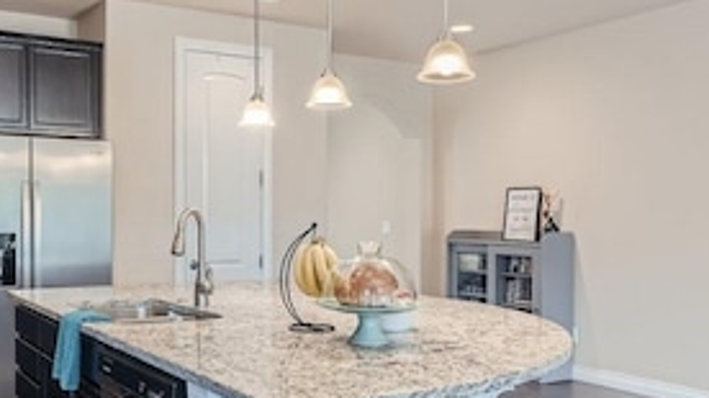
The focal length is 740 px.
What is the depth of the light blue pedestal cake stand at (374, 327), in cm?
191.7
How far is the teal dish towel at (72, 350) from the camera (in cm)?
240.2
